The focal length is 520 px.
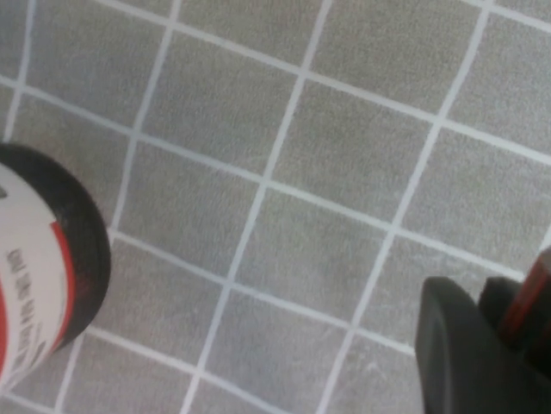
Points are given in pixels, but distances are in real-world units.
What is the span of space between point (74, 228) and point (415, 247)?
0.386 ft

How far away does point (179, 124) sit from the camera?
0.187m

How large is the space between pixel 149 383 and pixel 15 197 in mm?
91

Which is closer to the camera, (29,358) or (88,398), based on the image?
(29,358)

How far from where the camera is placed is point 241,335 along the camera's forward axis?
198 mm

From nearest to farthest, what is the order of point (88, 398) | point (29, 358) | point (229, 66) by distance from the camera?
point (29, 358), point (229, 66), point (88, 398)

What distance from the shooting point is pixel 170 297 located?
19.9 centimetres

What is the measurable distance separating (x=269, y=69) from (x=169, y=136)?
0.043m

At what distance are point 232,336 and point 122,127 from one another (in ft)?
0.289

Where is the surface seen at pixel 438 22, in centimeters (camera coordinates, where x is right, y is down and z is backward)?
(5.6, -6.2, -17.1)

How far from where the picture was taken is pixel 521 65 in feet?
0.560

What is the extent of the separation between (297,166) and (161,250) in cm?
6.0

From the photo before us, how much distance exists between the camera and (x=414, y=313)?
0.618 feet

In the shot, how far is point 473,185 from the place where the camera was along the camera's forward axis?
0.179m

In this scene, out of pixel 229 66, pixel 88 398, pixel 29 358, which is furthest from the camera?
pixel 88 398

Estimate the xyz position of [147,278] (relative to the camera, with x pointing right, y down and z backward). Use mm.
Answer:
(-46, 25, -198)

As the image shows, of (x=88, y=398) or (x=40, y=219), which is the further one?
(x=88, y=398)

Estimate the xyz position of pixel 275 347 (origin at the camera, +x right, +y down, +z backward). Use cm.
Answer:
(0.3, 5.1, -19.7)

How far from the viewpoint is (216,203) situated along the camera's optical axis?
0.190 meters

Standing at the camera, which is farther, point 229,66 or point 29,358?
point 229,66

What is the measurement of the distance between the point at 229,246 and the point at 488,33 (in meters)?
0.113

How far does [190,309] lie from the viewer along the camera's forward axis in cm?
19.8

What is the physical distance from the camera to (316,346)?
0.639 feet
